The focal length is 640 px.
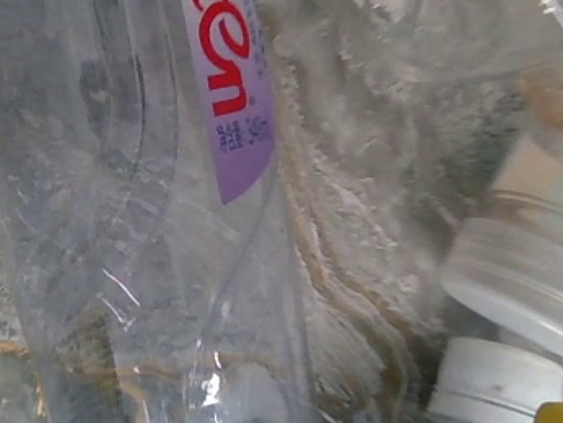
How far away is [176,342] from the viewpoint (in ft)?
0.519

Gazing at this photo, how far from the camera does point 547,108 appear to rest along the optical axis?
0.192 metres

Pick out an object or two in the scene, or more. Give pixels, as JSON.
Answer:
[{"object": "clear Ganten bottle", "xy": [148, 215]}]

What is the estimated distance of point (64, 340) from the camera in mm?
147

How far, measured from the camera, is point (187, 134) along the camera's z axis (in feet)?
0.501

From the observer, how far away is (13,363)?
14.3 centimetres

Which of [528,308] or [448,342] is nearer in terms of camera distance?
[528,308]

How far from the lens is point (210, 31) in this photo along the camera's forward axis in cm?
9.9

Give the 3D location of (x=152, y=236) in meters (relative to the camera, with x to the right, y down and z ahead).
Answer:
(-0.031, 0.006, 0.153)

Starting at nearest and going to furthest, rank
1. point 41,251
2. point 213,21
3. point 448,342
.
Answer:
point 213,21, point 41,251, point 448,342

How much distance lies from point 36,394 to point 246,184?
82 millimetres

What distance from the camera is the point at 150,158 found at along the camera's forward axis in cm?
15.0

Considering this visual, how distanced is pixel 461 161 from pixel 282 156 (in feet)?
0.175

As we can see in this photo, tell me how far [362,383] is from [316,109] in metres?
0.076

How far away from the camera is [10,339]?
0.467 feet

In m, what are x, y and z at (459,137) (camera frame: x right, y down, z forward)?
(0.048, -0.020, 0.182)

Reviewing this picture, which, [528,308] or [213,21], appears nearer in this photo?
[213,21]

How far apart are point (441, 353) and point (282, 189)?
0.070 m
